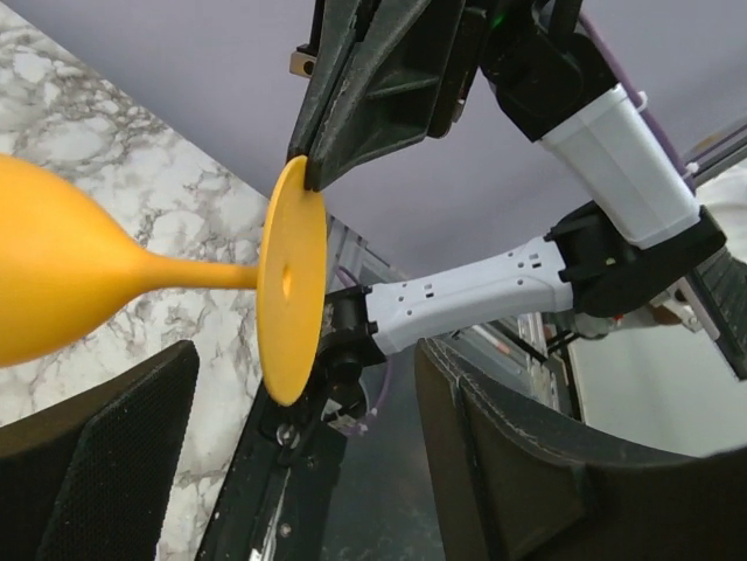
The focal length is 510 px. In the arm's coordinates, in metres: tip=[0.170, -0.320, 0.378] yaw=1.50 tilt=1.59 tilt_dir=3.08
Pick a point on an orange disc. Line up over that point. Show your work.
Orange disc: pixel (292, 279)
Going straight down, the gripper lands at: (293, 360)
Gap right in the picture: about -0.009 m
Gap up in the picture: about 0.021 m
Picture right, in the arm's axes = (cos(yaw), sin(yaw)) = (cos(1.50), sin(1.50)) = (0.071, 0.997)
Picture up, in the arm's axes = (-sin(yaw), cos(yaw)) = (-0.997, 0.071)
Move = gap right * picture right + gap up * picture up = -0.009 * (0.071, 0.997) + 0.021 * (-0.997, 0.071) = (-0.022, -0.007) m
New position = tip + move = (0.170, -0.320) + (-0.022, -0.007) = (0.148, -0.327) m
Length of the move = sqrt((-0.022)^2 + (-0.007)^2) = 0.023 m
Lined up to begin with (within 0.02 m)? 0.023 >= 0.02, so no
